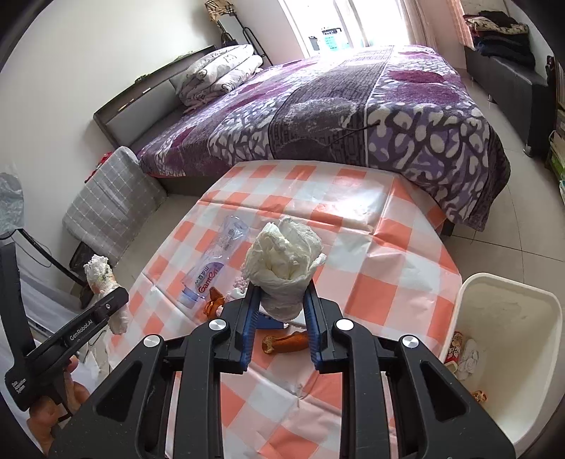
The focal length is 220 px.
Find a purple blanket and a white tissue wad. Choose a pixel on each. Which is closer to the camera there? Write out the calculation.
Purple blanket: pixel (397, 109), depth ≈ 34.9 cm
White tissue wad: pixel (283, 258), depth ≈ 10.2 cm
Comparison: 10.2 < 34.9
Closer to the camera: white tissue wad
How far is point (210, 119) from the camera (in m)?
0.87
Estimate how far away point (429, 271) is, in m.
0.24
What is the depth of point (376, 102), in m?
0.40
